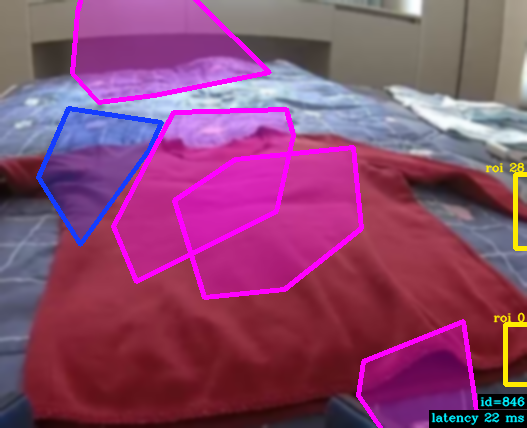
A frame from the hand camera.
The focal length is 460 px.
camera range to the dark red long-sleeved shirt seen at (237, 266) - 35.1cm
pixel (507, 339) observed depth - 29.5cm
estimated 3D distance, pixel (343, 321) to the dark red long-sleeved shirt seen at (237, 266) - 10.0cm
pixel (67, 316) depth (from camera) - 28.1cm
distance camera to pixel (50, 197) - 48.6cm
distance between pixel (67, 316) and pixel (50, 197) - 25.0cm
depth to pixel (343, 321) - 28.8cm
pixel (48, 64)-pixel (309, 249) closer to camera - pixel (309, 249)
